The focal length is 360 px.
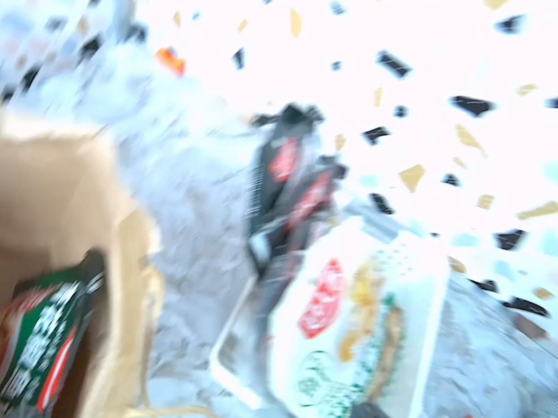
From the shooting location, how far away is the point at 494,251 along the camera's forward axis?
0.625 m

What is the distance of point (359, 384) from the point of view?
1.302 ft

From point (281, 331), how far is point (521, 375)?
439mm

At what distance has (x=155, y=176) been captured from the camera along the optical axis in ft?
1.819

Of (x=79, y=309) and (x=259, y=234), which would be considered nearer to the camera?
(x=79, y=309)

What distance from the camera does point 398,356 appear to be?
48.8cm

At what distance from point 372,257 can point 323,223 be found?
59mm

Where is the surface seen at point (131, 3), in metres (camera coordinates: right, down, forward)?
(-0.308, -0.404, 0.708)

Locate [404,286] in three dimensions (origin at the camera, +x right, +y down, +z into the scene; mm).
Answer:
(177, 107, 580)

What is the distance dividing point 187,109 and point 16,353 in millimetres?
509

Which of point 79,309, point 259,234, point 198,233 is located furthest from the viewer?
point 198,233

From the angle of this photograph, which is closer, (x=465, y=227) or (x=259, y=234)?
(x=259, y=234)

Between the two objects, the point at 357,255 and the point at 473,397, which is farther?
the point at 473,397

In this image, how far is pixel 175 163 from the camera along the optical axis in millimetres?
581

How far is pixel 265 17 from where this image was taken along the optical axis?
0.590 meters

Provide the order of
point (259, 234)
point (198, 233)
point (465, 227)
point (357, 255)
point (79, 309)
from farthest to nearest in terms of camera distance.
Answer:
point (465, 227), point (198, 233), point (357, 255), point (259, 234), point (79, 309)

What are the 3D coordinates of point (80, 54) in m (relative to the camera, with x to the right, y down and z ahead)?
(-0.414, -0.305, 0.685)

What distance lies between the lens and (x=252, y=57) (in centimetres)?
64.4

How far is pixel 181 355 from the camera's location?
0.429 m

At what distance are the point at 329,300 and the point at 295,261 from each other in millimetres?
53

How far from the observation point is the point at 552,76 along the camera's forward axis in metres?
0.475

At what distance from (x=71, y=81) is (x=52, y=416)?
0.580 meters

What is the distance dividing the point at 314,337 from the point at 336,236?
9.0 centimetres
